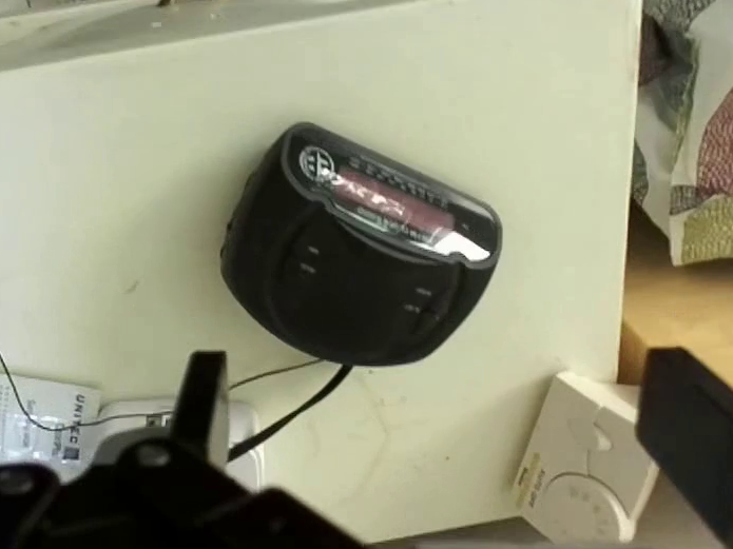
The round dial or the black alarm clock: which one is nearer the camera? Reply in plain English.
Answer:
Between the round dial and the black alarm clock, the one more in the foreground is the black alarm clock.
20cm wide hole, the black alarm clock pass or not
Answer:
Yes.
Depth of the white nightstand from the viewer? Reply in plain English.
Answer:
The distance between the lens and the white nightstand is 41.8cm.
